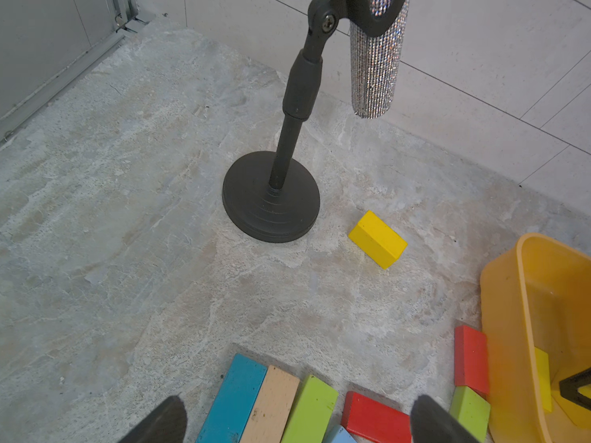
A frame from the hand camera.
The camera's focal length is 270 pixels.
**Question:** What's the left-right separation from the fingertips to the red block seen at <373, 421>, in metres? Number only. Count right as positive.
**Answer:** +0.061

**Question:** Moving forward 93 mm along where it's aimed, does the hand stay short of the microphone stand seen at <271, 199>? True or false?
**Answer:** True.

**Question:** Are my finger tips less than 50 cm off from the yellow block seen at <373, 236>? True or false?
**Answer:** True.

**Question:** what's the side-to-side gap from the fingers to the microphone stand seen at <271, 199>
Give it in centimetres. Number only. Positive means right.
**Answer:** -3.0

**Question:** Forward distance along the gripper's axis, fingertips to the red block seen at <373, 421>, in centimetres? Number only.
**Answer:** 7.8

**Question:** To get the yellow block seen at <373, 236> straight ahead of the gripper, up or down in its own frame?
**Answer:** down

